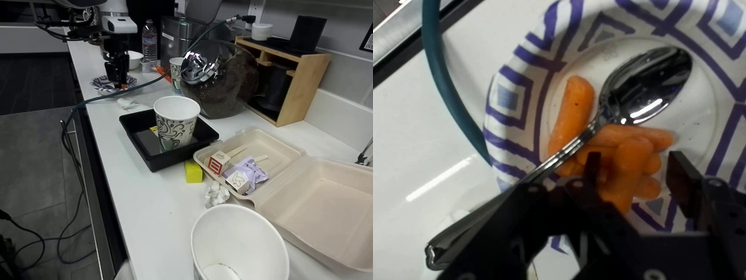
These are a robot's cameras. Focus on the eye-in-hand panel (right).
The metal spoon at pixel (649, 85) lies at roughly 15 centimetres from the camera.
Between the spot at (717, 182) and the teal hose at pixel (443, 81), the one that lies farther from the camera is the teal hose at pixel (443, 81).
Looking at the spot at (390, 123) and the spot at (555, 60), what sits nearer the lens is the spot at (555, 60).
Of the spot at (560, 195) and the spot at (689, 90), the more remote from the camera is the spot at (689, 90).
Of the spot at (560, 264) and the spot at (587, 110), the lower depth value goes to the spot at (587, 110).
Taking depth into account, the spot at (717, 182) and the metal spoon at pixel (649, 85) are 6 centimetres apart.
